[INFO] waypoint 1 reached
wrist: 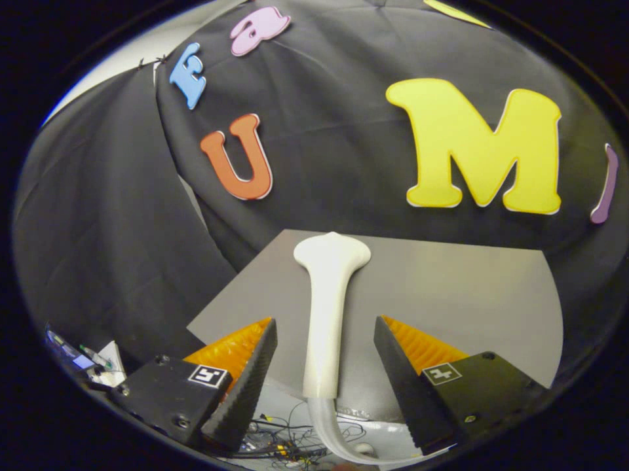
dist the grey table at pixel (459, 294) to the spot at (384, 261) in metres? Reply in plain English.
The segment joining the grey table at pixel (459, 294) and the spot at (384, 261) has a length of 0.11 m.
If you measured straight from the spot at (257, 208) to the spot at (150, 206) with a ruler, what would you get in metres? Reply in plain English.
distance from the spot at (257, 208) to the spot at (150, 206) is roughly 0.45 m
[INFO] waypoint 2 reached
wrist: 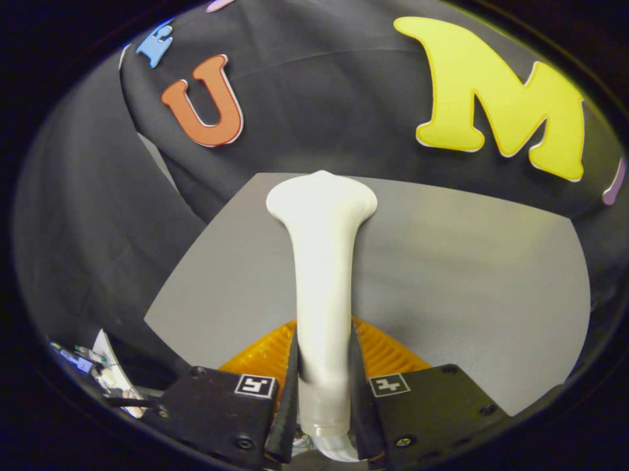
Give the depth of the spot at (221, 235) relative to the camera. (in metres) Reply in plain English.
From where the picture was taken, the spot at (221, 235) is about 0.20 m away.
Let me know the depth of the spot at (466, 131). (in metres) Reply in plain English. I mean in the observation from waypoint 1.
The spot at (466, 131) appears at a camera distance of 0.23 m.
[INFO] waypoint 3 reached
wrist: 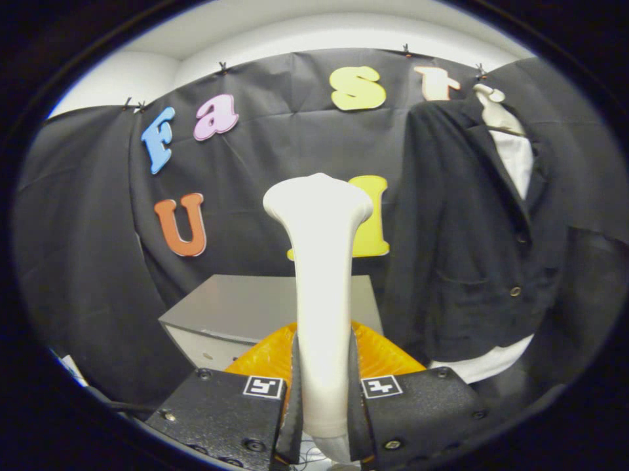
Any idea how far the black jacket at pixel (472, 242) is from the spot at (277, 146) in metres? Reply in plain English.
The straight-line distance between the black jacket at pixel (472, 242) and the spot at (277, 146) is 0.56 m.
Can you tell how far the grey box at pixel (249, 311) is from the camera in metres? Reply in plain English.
Seen from the camera, the grey box at pixel (249, 311) lies at a depth of 0.41 m.
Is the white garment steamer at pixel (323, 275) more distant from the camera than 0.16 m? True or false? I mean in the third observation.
False
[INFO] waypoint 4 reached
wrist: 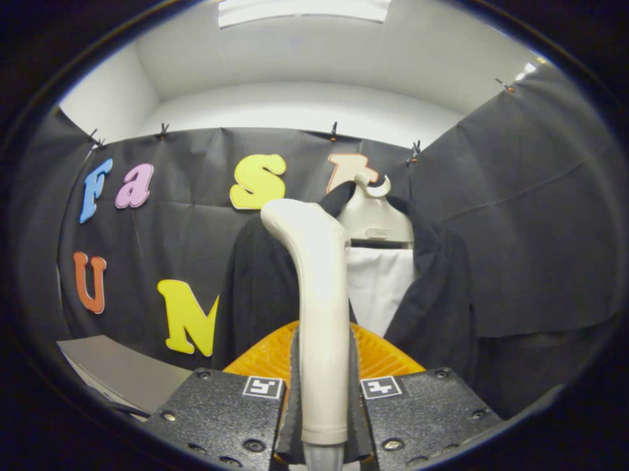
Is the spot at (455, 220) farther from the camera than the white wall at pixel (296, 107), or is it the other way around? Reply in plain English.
Given the spot at (455, 220) and the white wall at pixel (296, 107), the farther one from the lens is the white wall at pixel (296, 107).
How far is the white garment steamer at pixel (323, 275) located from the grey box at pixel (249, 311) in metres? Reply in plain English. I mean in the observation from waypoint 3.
The distance from the white garment steamer at pixel (323, 275) to the grey box at pixel (249, 311) is 0.36 m.
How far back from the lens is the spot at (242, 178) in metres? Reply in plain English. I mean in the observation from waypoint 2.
The distance from the camera to the spot at (242, 178) is 0.49 m.
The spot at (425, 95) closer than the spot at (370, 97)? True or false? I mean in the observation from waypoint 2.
True
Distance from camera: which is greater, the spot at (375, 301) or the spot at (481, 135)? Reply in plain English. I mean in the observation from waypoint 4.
From the camera's viewpoint, the farther of the spot at (375, 301) and the spot at (481, 135) is the spot at (481, 135).
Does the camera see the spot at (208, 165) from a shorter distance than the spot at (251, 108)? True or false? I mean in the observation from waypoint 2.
False
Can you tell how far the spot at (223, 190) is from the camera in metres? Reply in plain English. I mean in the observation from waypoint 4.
The z-distance from the camera to the spot at (223, 190) is 0.58 m.
